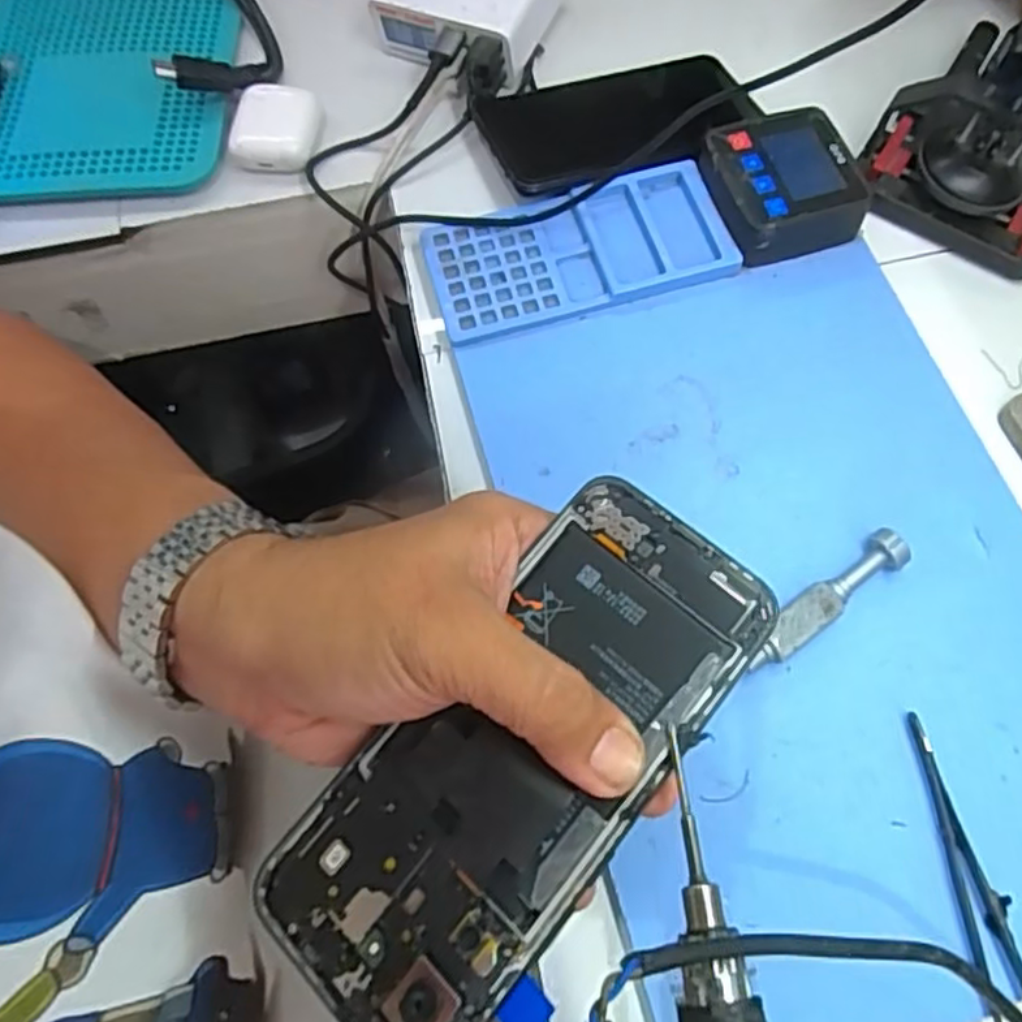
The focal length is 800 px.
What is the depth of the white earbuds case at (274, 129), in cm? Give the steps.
Opposite edges: (229, 129), (322, 129)
Real size ≈ 5.0 cm
Size in the image = 322 - 229 = 93 px
Distance = focal length · real size / size in the image = 800 · 5.0 / 93 = 43.0 cm
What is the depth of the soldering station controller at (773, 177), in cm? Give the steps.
Opposite edges: (715, 205), (855, 162)
Real size ≈ 7.6 cm
Size in the image = √((855 - 715)² + (205 - 162)²) = 146 px
Distance = focal length · real size / size in the image = 800 · 7.6 / 146 = 41.6 cm
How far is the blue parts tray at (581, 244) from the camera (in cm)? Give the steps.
Opposite edges: (432, 292), (719, 215)
Real size ≈ 15.0 cm
Size in the image = √((719 - 432)² + (292 - 215)²) = 297 px
Distance = focal length · real size / size in the image = 800 · 15.0 / 297 = 40.4 cm
